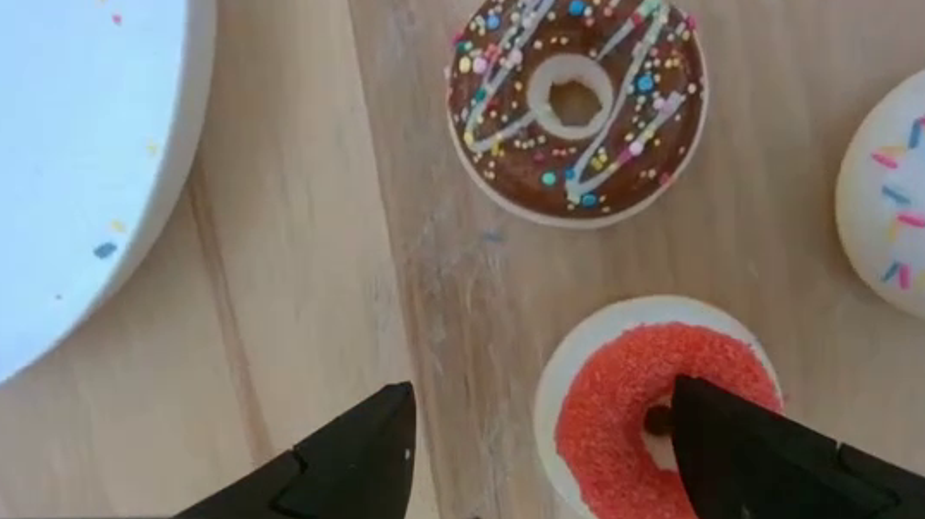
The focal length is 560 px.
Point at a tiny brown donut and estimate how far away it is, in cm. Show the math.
Position in the image: (595, 33)
Edge pixels: (447, 103), (705, 103)
Apparent span = 705 − 447 = 258 px
True span ≈ 4.7 cm
Distance from the camera = focal length × true span ÷ apparent span = 560 × 4.7 ÷ 258 = 10.2 cm
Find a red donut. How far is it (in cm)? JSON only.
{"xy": [633, 494], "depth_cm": 10.4}
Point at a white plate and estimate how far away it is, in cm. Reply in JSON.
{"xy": [73, 61], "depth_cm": 13.1}
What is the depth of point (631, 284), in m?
0.125
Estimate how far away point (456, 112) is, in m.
0.103
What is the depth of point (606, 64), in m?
0.099
